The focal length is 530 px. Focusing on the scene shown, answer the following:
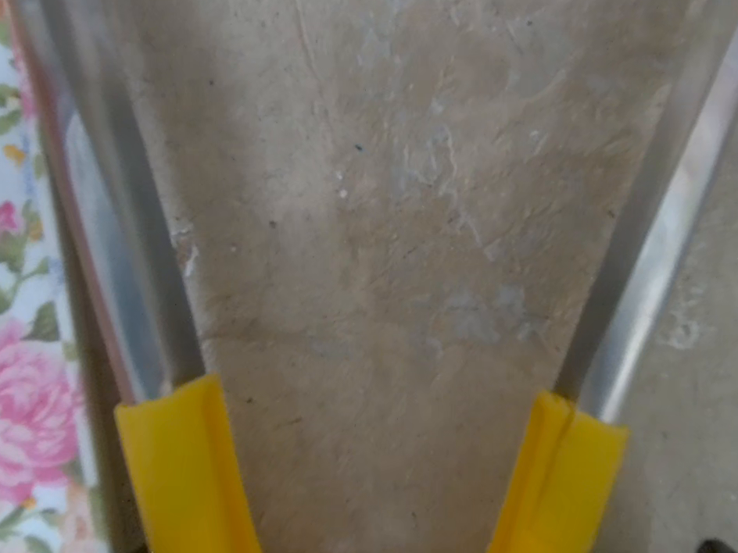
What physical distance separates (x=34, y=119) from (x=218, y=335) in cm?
5.4

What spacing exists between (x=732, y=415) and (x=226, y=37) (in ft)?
0.42

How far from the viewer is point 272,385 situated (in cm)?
11.2

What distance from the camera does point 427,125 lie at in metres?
0.11

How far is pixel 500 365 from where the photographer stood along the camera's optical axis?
0.11 m

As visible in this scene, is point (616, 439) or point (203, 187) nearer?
point (616, 439)

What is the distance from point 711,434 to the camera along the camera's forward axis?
0.339 ft

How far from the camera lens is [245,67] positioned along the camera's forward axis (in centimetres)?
11.3

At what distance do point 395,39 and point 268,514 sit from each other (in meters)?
0.10

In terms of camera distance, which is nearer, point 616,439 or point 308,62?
point 616,439

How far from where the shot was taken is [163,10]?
0.377ft

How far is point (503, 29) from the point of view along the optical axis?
0.11 m

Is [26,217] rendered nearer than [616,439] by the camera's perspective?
No

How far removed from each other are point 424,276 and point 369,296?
0.01m

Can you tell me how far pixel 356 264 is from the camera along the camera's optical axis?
11.1 cm

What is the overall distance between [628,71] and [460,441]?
0.265ft

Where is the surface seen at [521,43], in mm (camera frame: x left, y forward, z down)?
(-33, 108, -46)

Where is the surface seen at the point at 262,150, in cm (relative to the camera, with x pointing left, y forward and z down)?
(2.1, 11.3, -2.5)

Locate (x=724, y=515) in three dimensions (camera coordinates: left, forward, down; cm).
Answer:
(-7.5, 10.3, 4.7)

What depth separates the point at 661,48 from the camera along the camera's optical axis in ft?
0.34
